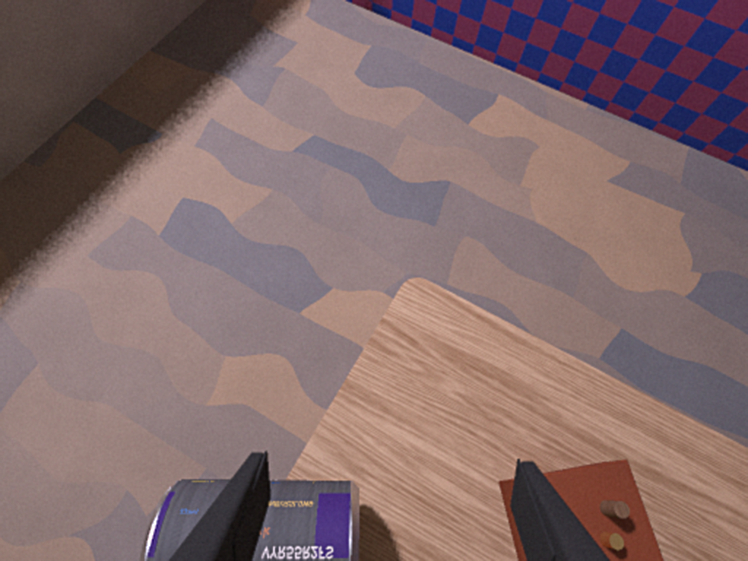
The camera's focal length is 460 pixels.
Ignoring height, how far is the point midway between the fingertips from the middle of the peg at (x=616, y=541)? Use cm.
14.8
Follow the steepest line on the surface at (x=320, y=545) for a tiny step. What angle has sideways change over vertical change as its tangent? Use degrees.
80
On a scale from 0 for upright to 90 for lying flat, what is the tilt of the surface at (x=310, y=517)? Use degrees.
60
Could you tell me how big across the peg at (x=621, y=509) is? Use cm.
0.9
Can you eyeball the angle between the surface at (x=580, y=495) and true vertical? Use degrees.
90
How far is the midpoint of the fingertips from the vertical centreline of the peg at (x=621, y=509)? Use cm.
14.9
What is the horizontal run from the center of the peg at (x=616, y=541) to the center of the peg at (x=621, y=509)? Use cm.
1.7
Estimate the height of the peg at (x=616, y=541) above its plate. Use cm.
1.2
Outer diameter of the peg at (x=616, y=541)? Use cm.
0.8
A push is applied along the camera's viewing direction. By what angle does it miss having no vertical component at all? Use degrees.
66
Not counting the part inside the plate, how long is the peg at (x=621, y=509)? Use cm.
1.7
